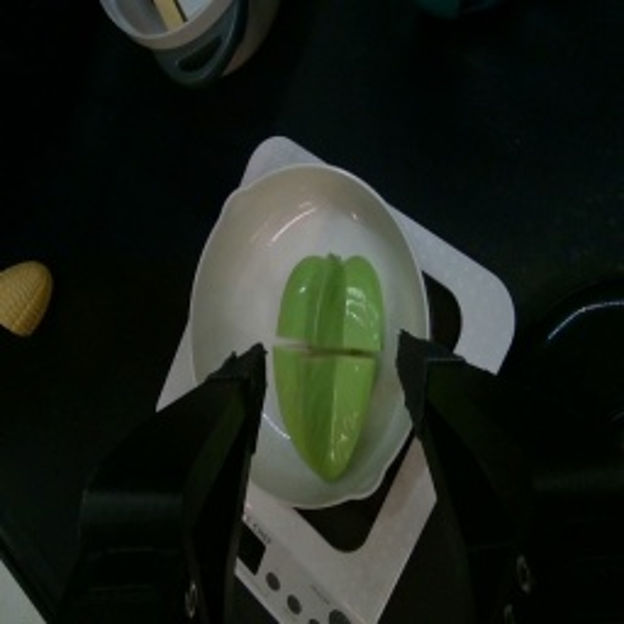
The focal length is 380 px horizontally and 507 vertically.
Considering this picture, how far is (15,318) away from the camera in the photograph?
0.280 metres

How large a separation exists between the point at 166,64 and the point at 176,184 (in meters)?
0.061

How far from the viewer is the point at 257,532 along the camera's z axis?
212 millimetres

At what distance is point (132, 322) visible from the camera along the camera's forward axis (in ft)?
0.887

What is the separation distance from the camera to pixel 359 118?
0.728 ft

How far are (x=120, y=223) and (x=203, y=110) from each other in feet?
0.288

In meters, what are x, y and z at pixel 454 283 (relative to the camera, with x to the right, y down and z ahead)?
(0.066, -0.009, 0.179)

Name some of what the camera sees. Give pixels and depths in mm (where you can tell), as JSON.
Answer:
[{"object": "white bowl", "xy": [225, 283]}, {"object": "starfruit", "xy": [332, 361]}, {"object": "white kitchen scale", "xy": [464, 293], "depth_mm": 178}]

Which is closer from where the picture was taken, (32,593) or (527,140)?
(527,140)

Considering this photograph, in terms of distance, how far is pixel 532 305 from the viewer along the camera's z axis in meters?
0.186

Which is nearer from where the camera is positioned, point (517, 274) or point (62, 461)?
point (517, 274)

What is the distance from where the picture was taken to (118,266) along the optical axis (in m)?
0.278

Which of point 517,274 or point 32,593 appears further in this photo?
point 32,593

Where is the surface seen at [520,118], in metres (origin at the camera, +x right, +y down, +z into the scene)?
(0.105, -0.073, 0.193)

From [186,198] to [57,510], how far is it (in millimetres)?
205

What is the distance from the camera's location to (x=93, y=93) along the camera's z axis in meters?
0.295

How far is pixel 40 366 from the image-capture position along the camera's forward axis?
300 millimetres

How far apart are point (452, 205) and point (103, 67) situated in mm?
271
